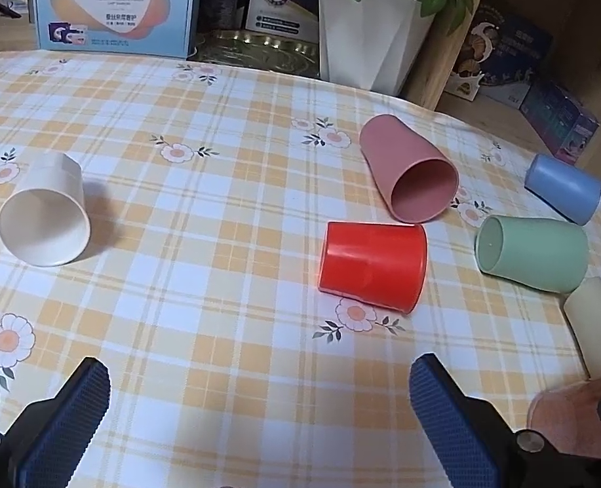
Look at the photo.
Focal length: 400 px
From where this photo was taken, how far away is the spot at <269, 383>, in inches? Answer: 9.3 inches
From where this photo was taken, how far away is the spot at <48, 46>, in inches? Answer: 20.3 inches
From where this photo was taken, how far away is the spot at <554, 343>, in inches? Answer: 12.5 inches
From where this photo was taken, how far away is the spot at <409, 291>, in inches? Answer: 10.2 inches
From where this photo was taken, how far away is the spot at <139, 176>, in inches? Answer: 12.9 inches
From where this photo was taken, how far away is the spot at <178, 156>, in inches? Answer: 14.0 inches
